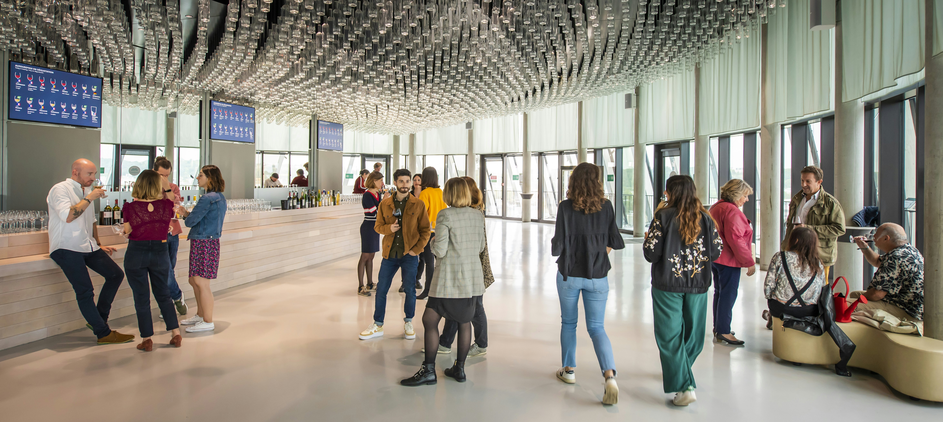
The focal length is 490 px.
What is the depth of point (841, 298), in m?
3.807
